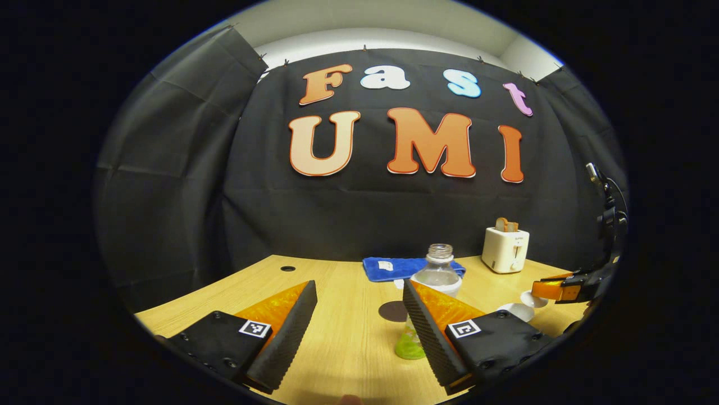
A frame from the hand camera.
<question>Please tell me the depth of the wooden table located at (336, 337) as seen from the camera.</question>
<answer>21.5 cm</answer>
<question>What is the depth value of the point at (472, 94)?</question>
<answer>60.0 cm</answer>
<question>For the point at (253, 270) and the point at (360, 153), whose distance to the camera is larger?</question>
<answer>the point at (360, 153)</answer>
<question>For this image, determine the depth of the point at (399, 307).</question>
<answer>30.9 cm</answer>
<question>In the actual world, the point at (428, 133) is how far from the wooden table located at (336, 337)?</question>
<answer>74.1 cm</answer>
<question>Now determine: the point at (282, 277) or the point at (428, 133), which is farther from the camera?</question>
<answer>the point at (428, 133)</answer>
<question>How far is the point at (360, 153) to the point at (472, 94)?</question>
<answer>70.9 cm</answer>
